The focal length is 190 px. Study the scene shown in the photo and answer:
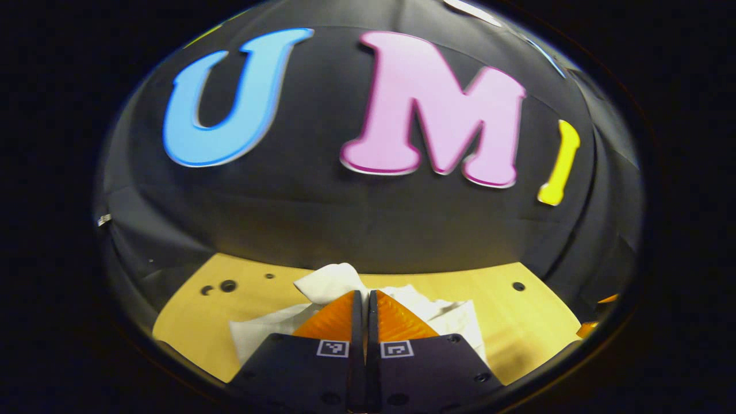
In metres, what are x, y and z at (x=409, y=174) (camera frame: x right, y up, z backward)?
(0.068, 0.067, -0.284)

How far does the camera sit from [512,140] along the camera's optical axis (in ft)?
0.806

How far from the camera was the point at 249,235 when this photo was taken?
0.363 m

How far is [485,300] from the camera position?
0.351 meters

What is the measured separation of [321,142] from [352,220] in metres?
0.166

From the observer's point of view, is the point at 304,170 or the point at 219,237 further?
the point at 219,237

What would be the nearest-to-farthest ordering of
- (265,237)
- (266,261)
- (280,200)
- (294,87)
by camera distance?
(294,87) → (280,200) → (265,237) → (266,261)

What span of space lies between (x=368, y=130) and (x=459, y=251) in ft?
1.182

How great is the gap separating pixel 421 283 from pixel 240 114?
557 mm

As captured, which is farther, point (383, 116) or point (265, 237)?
point (265, 237)

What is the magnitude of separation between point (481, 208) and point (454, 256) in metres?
0.156

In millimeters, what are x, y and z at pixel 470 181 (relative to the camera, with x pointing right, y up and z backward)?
(185, 59, -289)

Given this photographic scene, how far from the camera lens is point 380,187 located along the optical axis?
0.974 feet

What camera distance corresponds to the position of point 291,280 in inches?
15.46

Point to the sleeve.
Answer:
(331, 282)

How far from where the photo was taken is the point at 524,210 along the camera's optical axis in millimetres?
335

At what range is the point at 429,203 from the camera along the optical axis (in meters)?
0.318

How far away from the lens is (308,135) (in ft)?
0.813
